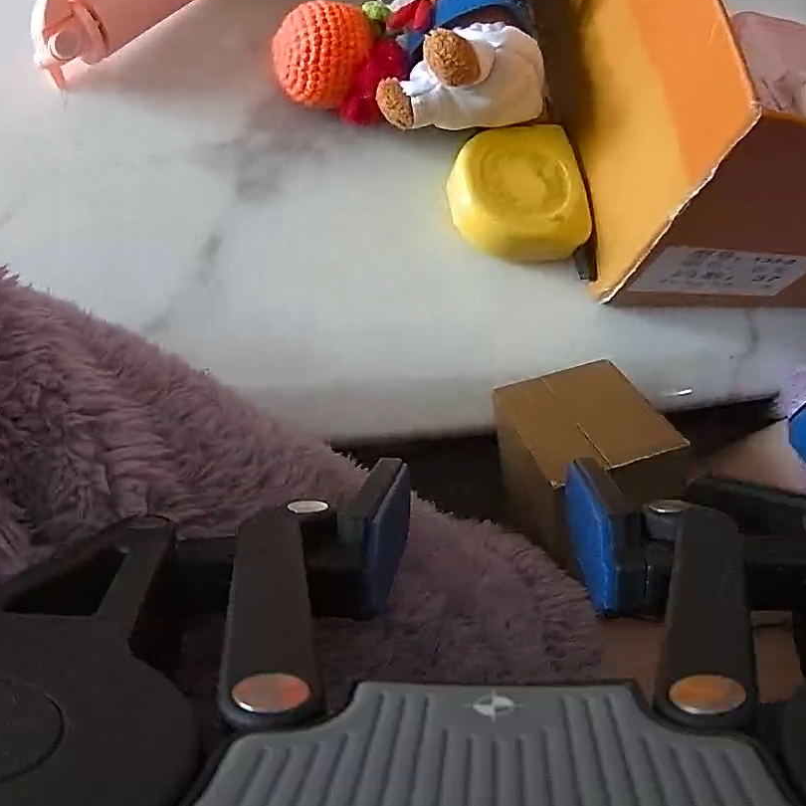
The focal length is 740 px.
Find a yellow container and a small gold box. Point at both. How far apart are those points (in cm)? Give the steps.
Yellow container: at (520, 193), depth ≈ 26.6 cm
Small gold box: at (590, 432), depth ≈ 21.4 cm
Gap across the image ≈ 7.9 cm
Depth gap = 26.6 - 21.4 = 5.2 cm
Distance = √(gap across the image² + depth gap²) = √(7.9² + 5.2²) = 9.5 cm
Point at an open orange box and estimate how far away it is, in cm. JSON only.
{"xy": [650, 74], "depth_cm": 23.1}
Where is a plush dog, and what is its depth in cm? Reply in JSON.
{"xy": [461, 14], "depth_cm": 25.3}
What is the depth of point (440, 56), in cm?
23.2
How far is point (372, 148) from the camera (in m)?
0.283
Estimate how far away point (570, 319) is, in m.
0.273
